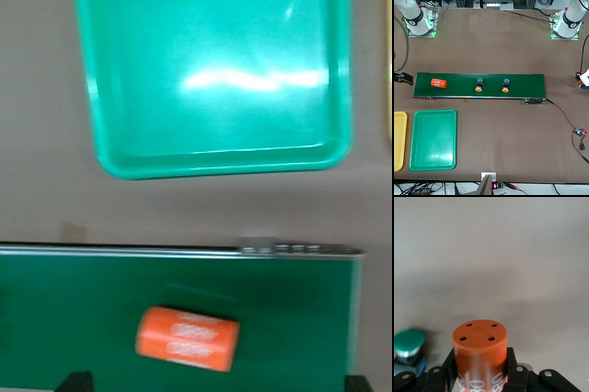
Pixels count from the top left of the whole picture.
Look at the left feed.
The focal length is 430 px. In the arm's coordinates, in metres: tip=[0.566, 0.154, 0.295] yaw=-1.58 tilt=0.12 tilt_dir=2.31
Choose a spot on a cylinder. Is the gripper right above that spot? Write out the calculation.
Cylinder: pixel (188, 338)
Where the gripper would land: (262, 231)
Error right in the image ≈ -0.064 m
Error up in the image ≈ -0.083 m
Image right, in the arm's axes = (cos(yaw), sin(yaw)) = (cos(-1.58), sin(-1.58)) = (-0.009, -1.000)
Image up, in the arm's axes = (-sin(yaw), cos(yaw)) = (1.000, -0.009)
Move = error right × image right + error up × image up = -0.064 × (-0.009, -1.000) + (-0.083) × (1.000, -0.009) = (-0.082, 0.065) m
Goal = tip + move = (0.566, 0.154) + (-0.082, 0.065) = (0.484, 0.219) m
Distance to move = √((-0.082)² + 0.065²) = 0.105 m
Lined up (within 0.02 m)? 0.105 ≥ 0.02, so no
